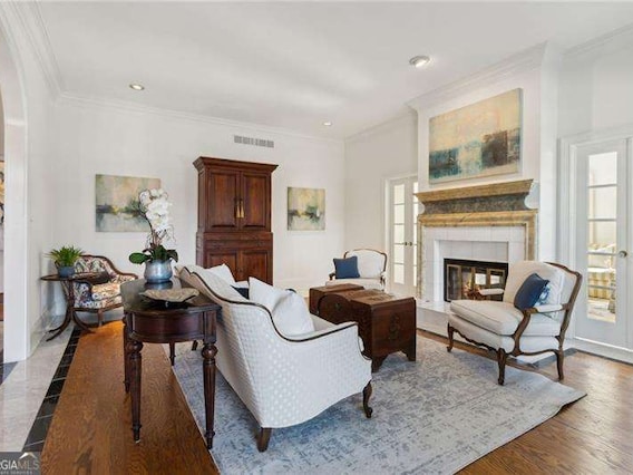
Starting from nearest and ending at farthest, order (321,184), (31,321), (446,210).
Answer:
(31,321)
(446,210)
(321,184)

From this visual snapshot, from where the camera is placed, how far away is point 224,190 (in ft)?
17.7

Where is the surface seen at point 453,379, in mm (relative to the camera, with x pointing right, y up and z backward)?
(1160, -1205, -2861)

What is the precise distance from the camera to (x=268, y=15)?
307 cm

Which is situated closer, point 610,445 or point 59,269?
point 610,445

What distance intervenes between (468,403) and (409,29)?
331cm

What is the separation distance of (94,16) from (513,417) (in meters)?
4.72

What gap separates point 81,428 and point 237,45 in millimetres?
3531

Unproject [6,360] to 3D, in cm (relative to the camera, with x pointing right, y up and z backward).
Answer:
(-286, -114, -325)

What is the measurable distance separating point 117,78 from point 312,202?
12.1ft

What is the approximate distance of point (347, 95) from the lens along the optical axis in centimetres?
486

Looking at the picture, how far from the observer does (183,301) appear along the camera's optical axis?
202 cm

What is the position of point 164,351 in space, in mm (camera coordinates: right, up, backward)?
(-1581, -1190, -3618)

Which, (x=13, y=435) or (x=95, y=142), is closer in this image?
(x=13, y=435)

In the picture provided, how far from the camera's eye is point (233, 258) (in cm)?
543

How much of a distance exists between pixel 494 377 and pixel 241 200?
4206mm

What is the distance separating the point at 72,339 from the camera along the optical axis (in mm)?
3932

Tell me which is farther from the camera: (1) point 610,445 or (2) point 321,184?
(2) point 321,184

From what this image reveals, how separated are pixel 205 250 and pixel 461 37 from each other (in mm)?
4266

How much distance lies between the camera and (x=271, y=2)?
9.50 ft

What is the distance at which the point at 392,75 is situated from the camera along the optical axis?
422 centimetres

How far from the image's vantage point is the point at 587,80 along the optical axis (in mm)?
3589

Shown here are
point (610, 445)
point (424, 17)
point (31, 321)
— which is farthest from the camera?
point (31, 321)
